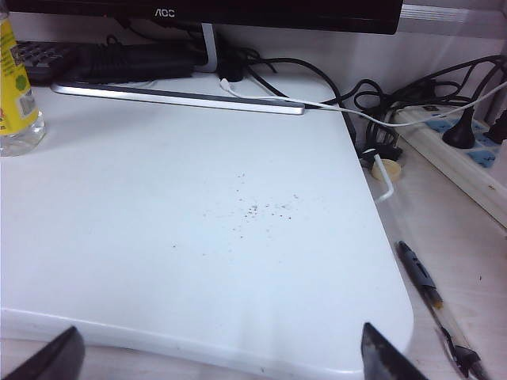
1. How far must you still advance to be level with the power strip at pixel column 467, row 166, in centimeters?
29.8cm
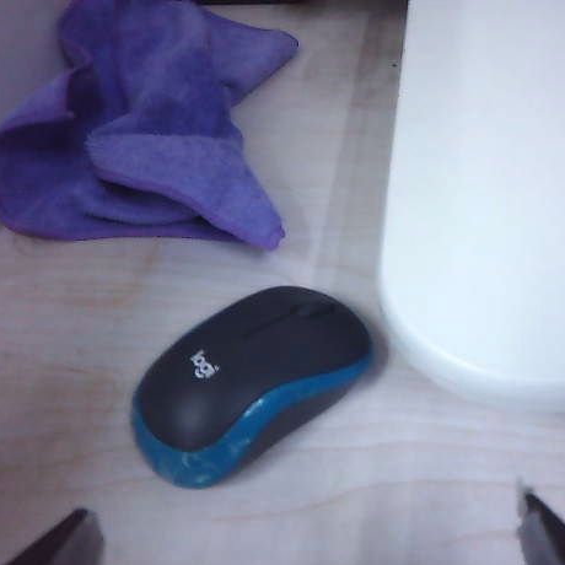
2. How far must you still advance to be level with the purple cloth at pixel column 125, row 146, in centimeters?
21.3cm
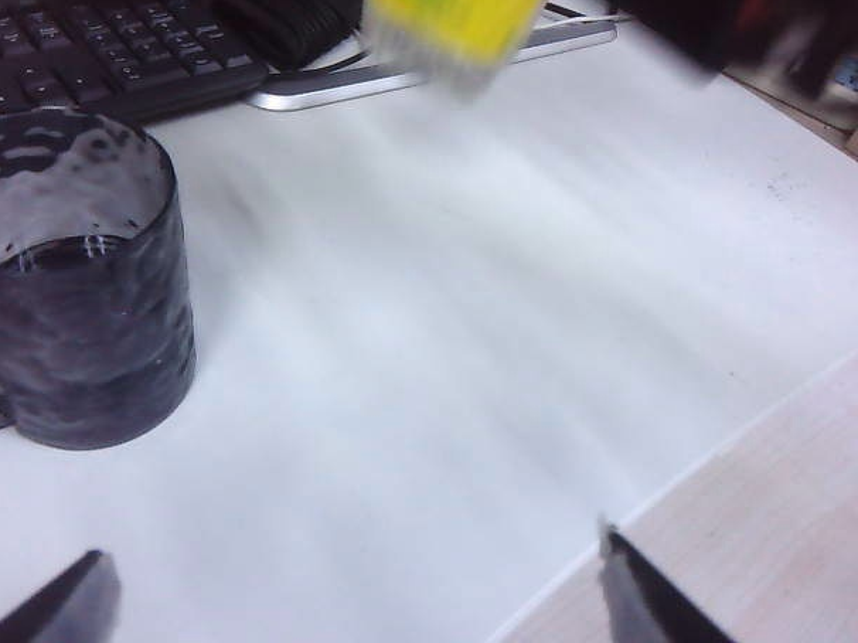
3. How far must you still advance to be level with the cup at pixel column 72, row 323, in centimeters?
9.5cm
